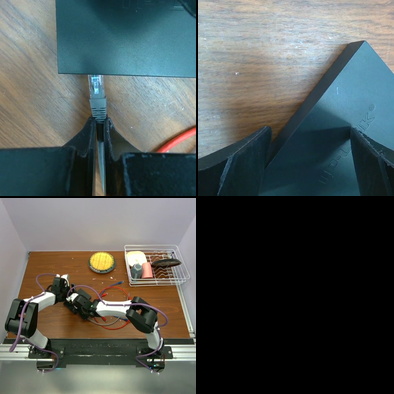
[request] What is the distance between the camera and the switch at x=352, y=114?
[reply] Around 148 millimetres.
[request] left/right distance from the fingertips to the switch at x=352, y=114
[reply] 36 millimetres right.
